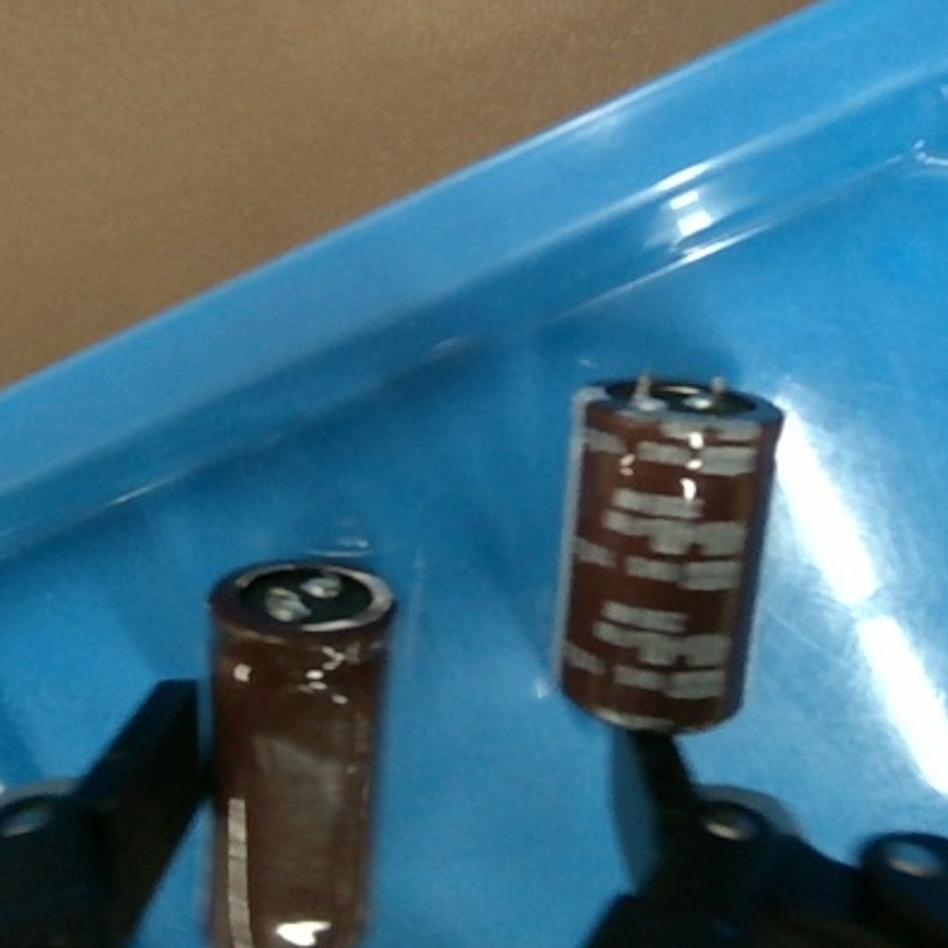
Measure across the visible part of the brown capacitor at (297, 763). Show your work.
Physical size: about 2.4 cm
Opposite edges: (212, 763), (378, 763)
Size in pixels = 378 - 212 = 166 px
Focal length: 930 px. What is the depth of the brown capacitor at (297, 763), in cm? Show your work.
Distance from the camera = focal length * physical size / size in pixels = 930 * 2.4 / 166 = 13.4 cm
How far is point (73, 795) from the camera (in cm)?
11.8
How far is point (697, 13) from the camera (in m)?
0.137
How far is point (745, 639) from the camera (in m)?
0.130
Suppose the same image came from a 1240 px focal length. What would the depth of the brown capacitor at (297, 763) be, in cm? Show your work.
Distance from the camera = focal length * physical size / size in pixels = 1240 * 2.4 / 166 = 17.9 cm
